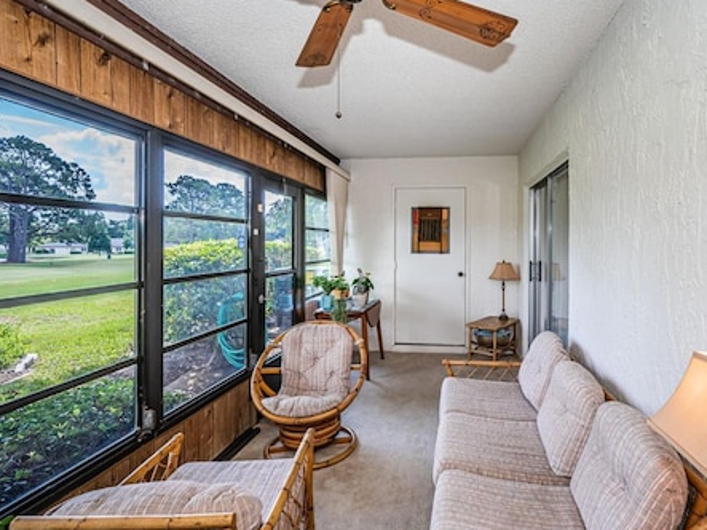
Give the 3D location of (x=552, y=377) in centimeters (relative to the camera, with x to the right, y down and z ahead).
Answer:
(106, 59, 191)

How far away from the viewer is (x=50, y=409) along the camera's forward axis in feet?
6.01

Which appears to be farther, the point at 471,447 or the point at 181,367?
the point at 181,367

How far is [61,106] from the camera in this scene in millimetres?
1767

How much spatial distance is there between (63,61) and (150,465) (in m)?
1.66

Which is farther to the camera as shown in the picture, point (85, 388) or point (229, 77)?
point (229, 77)

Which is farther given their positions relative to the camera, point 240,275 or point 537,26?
point 240,275

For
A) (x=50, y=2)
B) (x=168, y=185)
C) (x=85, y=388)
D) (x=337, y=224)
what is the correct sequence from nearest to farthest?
(x=50, y=2), (x=85, y=388), (x=168, y=185), (x=337, y=224)

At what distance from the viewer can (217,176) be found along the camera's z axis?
9.34ft

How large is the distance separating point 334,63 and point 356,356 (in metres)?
2.99

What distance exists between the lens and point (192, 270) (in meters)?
2.60

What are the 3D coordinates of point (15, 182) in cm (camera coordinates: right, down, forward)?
(-126, -32, 168)

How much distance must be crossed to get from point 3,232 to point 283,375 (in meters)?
1.76

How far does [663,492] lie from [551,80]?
2.31 metres

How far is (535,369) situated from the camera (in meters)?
2.23

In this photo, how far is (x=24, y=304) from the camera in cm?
172

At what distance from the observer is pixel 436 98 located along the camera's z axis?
8.92 feet

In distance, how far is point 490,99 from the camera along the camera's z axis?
2.68 m

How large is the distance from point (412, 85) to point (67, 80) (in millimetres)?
1798

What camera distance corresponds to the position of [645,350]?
1.38 metres

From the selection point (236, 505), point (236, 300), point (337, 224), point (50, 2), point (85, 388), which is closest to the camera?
point (236, 505)

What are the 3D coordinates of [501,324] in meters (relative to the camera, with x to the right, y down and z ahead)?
(1.61, 0.64, 3.93)

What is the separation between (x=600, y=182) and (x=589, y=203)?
203 millimetres
